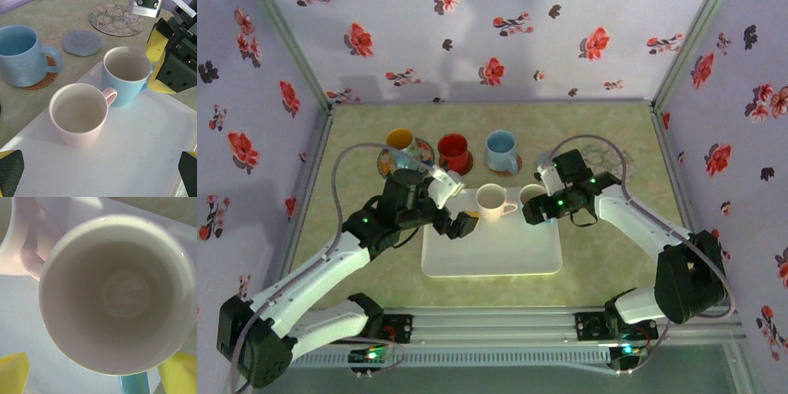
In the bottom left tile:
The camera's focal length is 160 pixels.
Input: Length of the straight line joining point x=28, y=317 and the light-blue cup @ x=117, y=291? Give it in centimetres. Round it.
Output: 13
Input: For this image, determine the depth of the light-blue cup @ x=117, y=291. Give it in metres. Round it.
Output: 0.18
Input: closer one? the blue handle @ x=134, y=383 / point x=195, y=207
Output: blue handle @ x=134, y=383
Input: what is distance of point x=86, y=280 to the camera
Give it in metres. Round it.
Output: 0.14
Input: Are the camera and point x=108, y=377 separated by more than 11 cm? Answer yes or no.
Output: yes
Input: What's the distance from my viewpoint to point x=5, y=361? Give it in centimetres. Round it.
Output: 8
